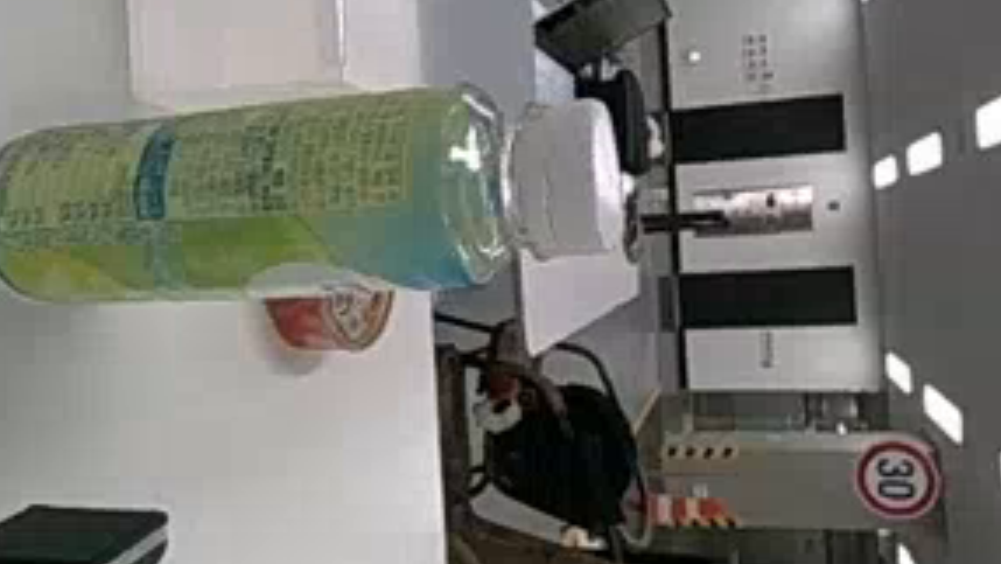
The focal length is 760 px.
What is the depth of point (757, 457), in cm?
480.9
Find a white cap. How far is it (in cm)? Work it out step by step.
Location: (565, 159)
Endpoints: (556, 105), (577, 254)
Size in pixels = √((577 - 556)² + (254 - 105)²) = 150 px
Actual size ≈ 3.6 cm
Depth = focal length × actual size / size in pixels = 760 × 3.6 / 150 = 18.2 cm
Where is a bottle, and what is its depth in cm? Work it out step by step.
Location: (285, 197)
Endpoints: (292, 103), (308, 292)
Size in pixels = √((308 - 292)² + (292 - 103)²) = 190 px
Actual size ≈ 4.9 cm
Depth = focal length × actual size / size in pixels = 760 × 4.9 / 190 = 19.6 cm
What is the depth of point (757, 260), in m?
6.821
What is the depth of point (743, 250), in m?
6.840
